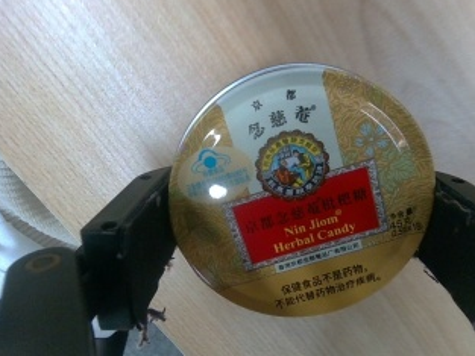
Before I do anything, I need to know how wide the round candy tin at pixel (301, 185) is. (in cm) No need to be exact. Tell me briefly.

The physical width of the round candy tin at pixel (301, 185) comes out to 7 cm.

